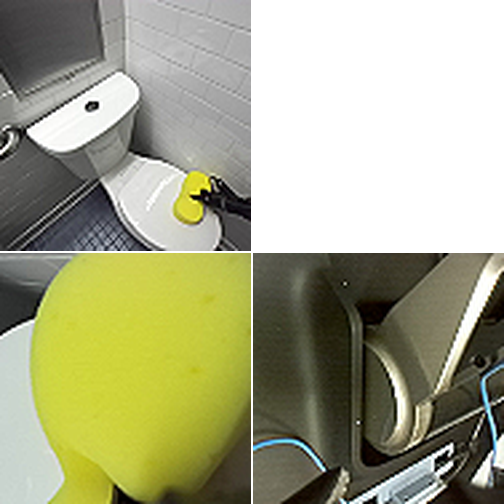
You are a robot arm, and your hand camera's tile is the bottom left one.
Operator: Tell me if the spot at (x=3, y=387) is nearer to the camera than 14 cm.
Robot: no
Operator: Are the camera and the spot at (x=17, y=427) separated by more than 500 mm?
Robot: no
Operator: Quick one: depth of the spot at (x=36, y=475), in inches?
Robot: Close to 9.0 in.
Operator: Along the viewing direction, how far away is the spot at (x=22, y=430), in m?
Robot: Looks like 0.247 m.
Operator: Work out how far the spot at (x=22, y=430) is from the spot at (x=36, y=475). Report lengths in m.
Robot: I get 0.051 m.
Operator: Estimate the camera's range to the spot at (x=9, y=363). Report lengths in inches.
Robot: About 10.8 in.
